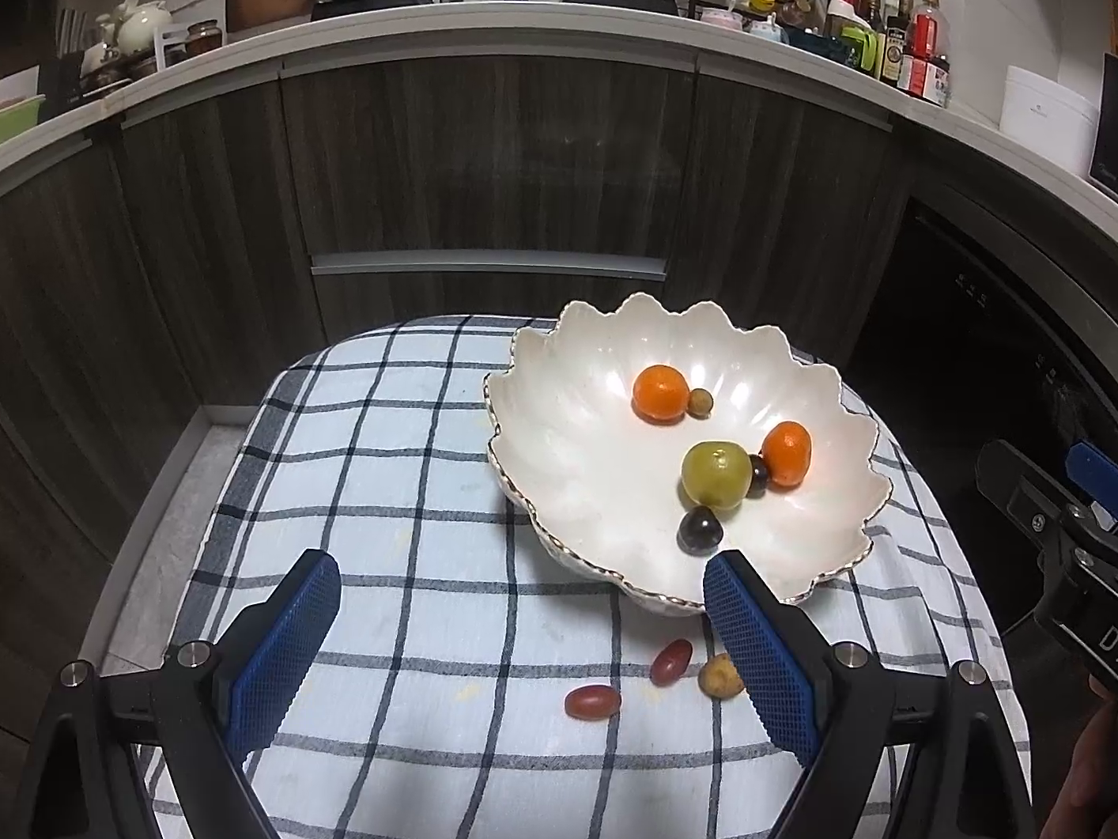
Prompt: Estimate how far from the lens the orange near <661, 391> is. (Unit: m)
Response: ~0.360 m

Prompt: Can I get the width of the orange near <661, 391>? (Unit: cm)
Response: ~4.4 cm

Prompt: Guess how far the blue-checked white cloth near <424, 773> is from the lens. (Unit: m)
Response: ~0.195 m

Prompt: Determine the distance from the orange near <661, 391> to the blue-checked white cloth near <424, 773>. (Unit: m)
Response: ~0.303 m

